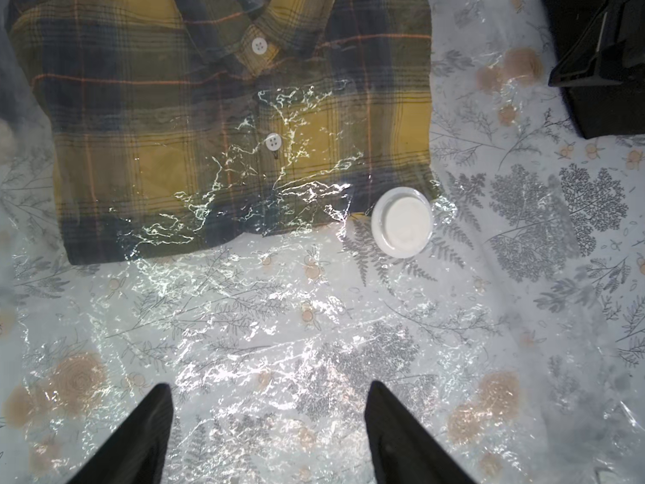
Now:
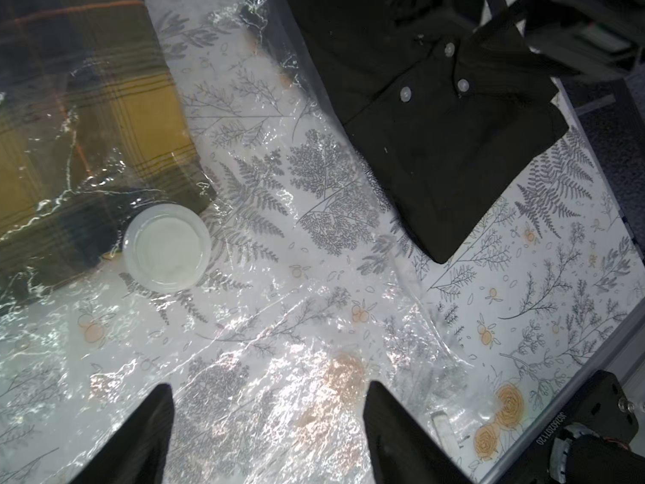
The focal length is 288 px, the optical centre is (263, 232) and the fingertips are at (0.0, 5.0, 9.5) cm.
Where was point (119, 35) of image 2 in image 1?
[412, 58]
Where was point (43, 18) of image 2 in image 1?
[374, 38]
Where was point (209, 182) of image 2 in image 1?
[438, 182]
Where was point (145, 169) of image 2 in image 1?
[400, 159]
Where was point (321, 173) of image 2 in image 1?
[518, 204]
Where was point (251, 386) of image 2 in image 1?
[418, 364]
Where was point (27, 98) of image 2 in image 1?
[352, 89]
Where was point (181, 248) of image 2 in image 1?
[416, 225]
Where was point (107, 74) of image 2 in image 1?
[399, 85]
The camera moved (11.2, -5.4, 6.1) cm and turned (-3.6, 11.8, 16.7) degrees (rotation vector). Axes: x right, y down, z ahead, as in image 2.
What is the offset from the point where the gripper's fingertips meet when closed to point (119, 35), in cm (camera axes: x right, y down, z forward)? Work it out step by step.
Same point in image 1: (412, 58)
Lens distortion: small
With the camera's turn undone = (412, 58) rotated by (3.6, -11.8, -16.7) degrees = (293, 18)
Shift in x = 293 − 119 = 174 px
Pixels from centre = 293 − 263 = 30 px
Depth = (focal length × move right − pixels from centre × move ahead) / shift = (288 × 11.2 − 30 × 6.1) / 174 = (3225.6 − 183) / 174 = 3042.6 / 174 = 17.5 cm
Right of the camera ≈ -8.8 cm
Down from the camera ≈ -11.3 cm
Offset = (right, down, depth) − fingertips = (-8.8, -11.3, 17.5) − (0.0, 5.0, 9.5) = (-8.8, -16.3, 8.0) cm
Between the fingers? no
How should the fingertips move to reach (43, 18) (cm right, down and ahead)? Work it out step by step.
Same point in image 1: (374, 38)
Lens distortion: small
With the camera's turn undone = (374, 38) rotated by (3.6, -11.8, -16.7) degrees = (252, 3)
Shift in x = 252 − 43 = 209 px
Pixels from centre = 252 − 263 = -11 px
Depth = (focal length × move right − pixels from centre × move ahead) / shift = (288 × 11.2 − (-11) × 6.1) / 209 = (3225.6 − (-67.1)) / 209 = 3292.7 / 209 = 15.8 cm
Right of the camera ≈ -12.2 cm
Down from the camera ≈ -11.0 cm
Offset = (right, down, depth) − fingertips = (-12.2, -11.0, 15.8) − (0.0, 5.0, 9.5) = (-12.2, -16.0, 6.3) cm
Between the fingers? no
